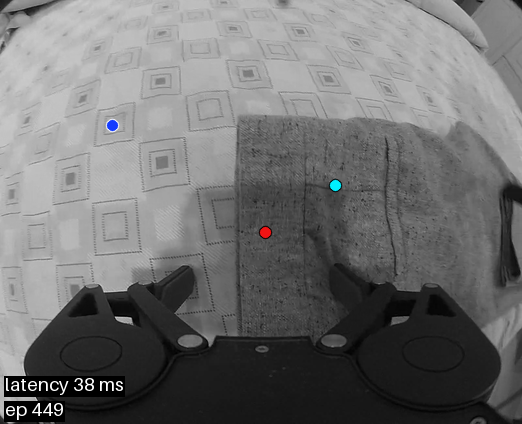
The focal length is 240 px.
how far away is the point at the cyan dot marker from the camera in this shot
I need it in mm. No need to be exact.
147 mm or so.
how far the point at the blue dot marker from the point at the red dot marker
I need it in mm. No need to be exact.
Roughly 137 mm.
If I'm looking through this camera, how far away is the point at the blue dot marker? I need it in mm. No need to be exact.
146 mm, roughly.
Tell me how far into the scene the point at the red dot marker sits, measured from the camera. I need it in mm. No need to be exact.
Approximately 139 mm.
